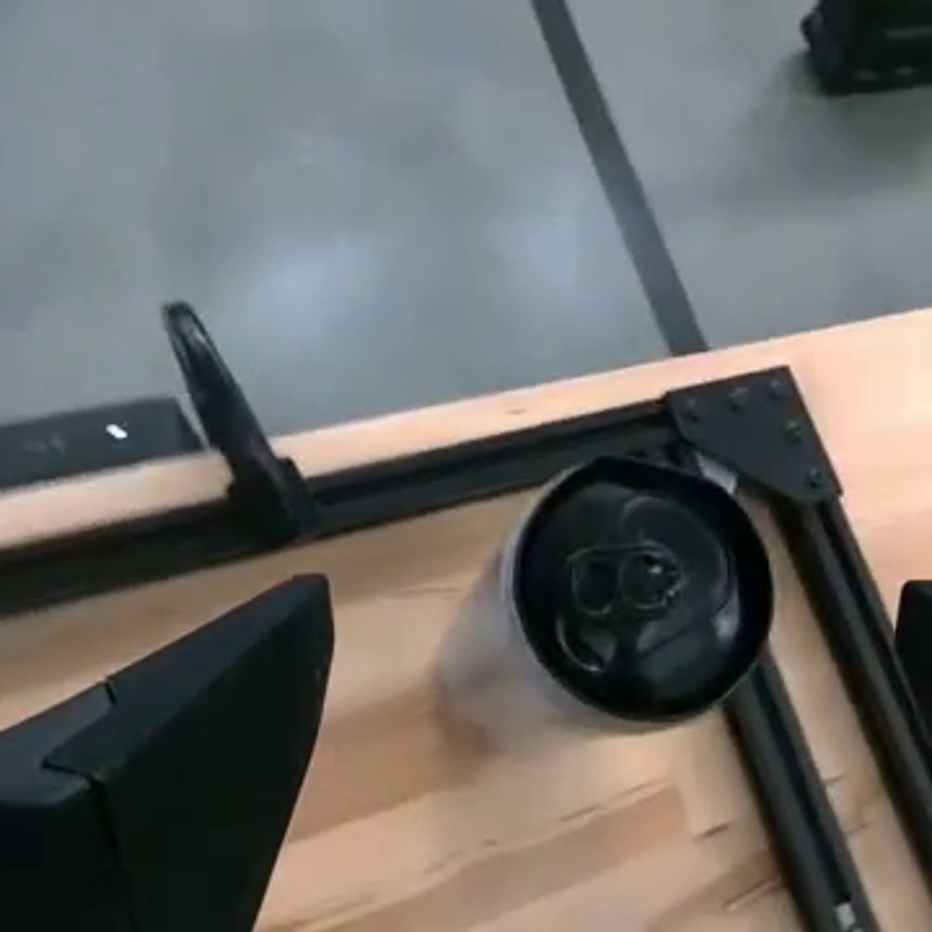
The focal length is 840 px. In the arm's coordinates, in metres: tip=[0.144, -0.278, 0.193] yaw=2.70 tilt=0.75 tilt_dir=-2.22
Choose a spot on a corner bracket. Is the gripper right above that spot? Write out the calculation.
Corner bracket: pixel (752, 412)
Spot straight below the gripper: (559, 669)
Gap right in the image ≈ 0.107 m
Gap up in the image ≈ 0.126 m
Image right, in the arm's axes = (cos(yaw), sin(yaw)) = (cos(2.70), sin(2.70)) = (-0.904, 0.427)
Image up, in the arm's axes = (-sin(yaw), cos(yaw)) = (-0.427, -0.904)
Move = gap right · image right + gap up · image up = 0.107 · (-0.904, 0.427) + 0.126 · (-0.427, -0.904) = (-0.151, -0.068) m
Goal = tip + move = (0.144, -0.278) + (-0.151, -0.068) = (-0.007, -0.346) m
Length of the move = √((-0.151)² + (-0.068)²) = 0.166 m
Lined up (within 0.02 m)? 0.166 ≥ 0.02, so no
